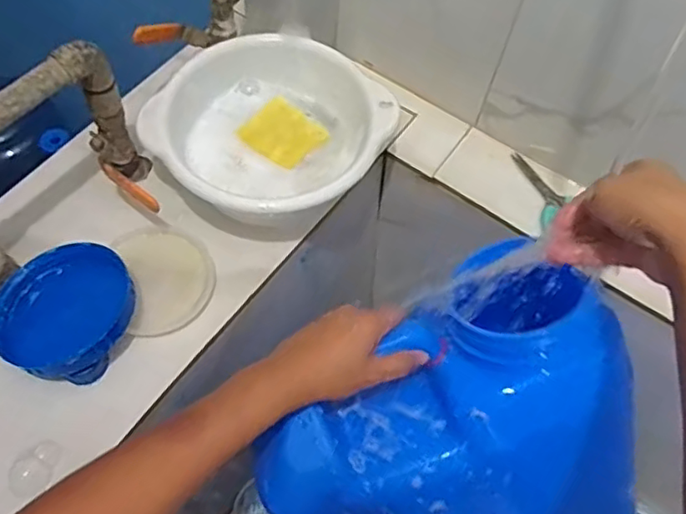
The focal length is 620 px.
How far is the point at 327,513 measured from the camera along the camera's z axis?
1.628 ft

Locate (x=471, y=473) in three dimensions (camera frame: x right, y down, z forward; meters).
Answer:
(0.103, 0.176, 0.497)

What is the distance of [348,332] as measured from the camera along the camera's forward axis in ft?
1.54

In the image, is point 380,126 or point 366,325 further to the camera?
point 380,126

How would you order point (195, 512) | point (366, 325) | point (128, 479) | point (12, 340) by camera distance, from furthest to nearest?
point (195, 512), point (12, 340), point (366, 325), point (128, 479)

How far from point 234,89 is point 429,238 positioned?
0.925 ft

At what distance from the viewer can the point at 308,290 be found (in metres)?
0.67

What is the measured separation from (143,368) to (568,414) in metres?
0.36

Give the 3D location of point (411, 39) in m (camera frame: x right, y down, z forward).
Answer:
(0.070, -0.227, 0.664)

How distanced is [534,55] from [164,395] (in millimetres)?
450

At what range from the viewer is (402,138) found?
0.68 meters

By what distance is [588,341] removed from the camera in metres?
0.47

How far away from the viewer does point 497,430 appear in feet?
1.60

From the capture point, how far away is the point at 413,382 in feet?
1.76

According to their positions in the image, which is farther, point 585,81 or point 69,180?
point 69,180

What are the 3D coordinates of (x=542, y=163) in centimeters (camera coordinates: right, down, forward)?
(20.5, -9.5, 65.8)

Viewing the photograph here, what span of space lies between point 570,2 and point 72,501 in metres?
0.52

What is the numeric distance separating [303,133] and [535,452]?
363 millimetres

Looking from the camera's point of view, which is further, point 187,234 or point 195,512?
point 195,512

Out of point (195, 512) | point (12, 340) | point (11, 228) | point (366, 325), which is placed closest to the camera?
point (366, 325)

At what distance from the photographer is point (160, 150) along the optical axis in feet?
1.74

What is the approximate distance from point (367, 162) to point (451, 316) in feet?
0.53

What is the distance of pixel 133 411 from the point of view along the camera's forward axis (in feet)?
1.68
